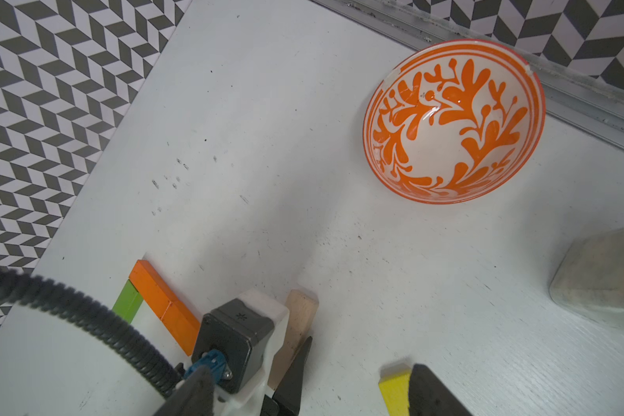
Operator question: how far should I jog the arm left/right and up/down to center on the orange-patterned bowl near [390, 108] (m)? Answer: 0.084 metres to the right and 0.071 metres up
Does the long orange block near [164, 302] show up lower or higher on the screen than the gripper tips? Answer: higher
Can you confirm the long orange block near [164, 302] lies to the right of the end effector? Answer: nope
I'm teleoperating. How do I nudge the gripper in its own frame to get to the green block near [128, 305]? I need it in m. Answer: 0.223 metres to the left, 0.156 metres down and 0.207 metres forward
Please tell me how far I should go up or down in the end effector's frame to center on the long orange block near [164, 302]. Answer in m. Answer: 0.134 metres down
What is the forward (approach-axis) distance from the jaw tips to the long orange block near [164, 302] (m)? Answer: 0.187 metres
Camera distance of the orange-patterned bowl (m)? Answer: 0.238 metres
